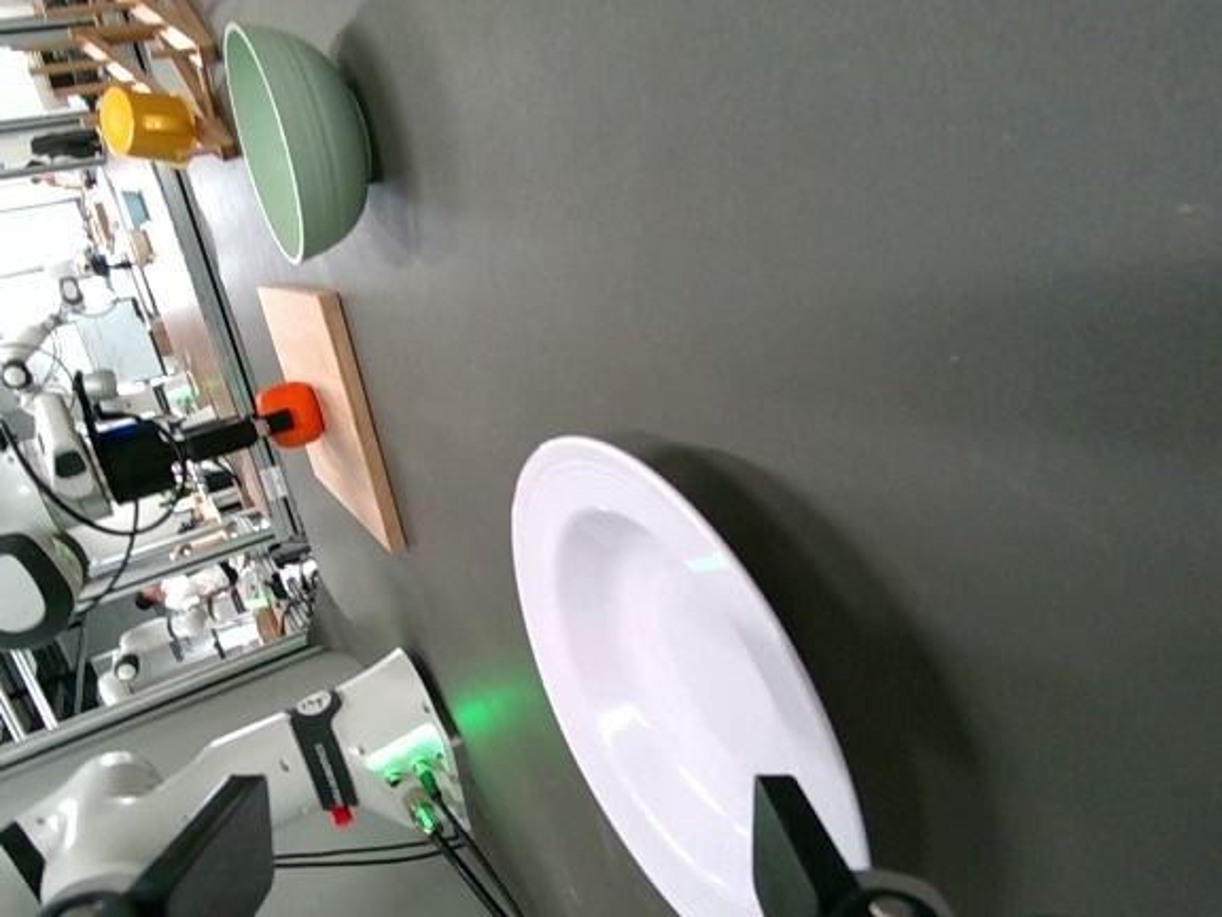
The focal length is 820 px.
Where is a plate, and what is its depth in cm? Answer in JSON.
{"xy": [677, 684], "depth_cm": 35.1}
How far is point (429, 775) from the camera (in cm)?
85.2
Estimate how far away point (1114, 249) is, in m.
0.150
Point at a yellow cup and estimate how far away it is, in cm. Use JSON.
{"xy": [149, 126], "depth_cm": 83.0}
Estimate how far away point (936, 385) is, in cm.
19.4
